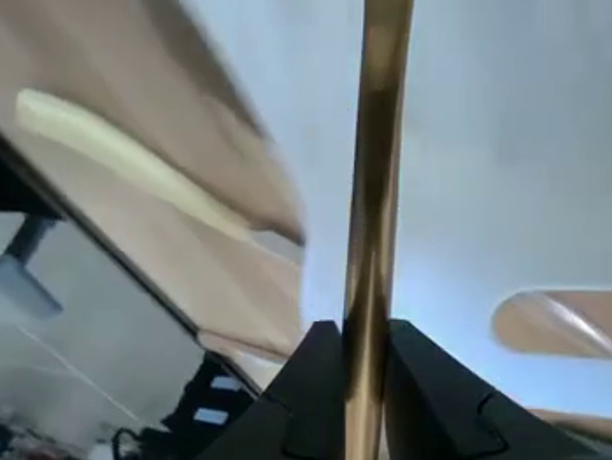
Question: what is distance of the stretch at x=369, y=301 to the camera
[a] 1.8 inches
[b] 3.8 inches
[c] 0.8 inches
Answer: [b]

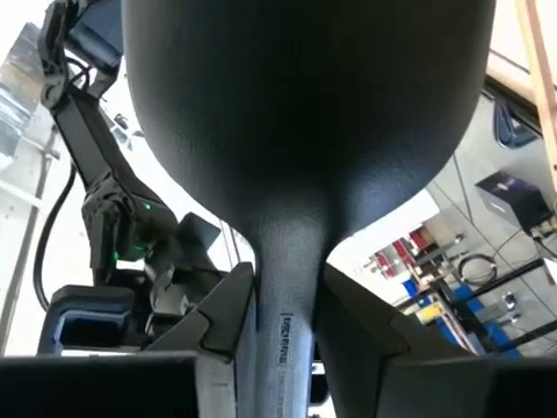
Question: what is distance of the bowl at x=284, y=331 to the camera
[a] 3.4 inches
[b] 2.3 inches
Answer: [a]

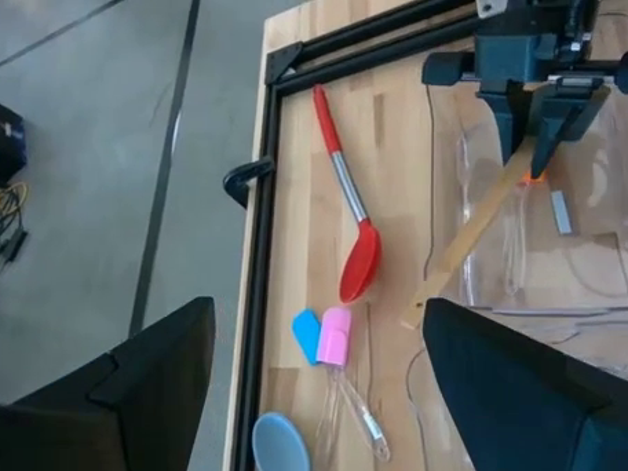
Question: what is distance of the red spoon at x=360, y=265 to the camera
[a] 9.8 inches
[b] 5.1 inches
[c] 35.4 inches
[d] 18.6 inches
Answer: [d]

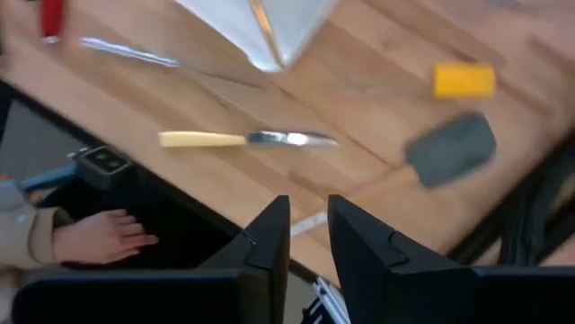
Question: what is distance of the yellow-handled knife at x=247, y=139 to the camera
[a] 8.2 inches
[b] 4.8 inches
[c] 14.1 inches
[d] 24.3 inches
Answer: [c]

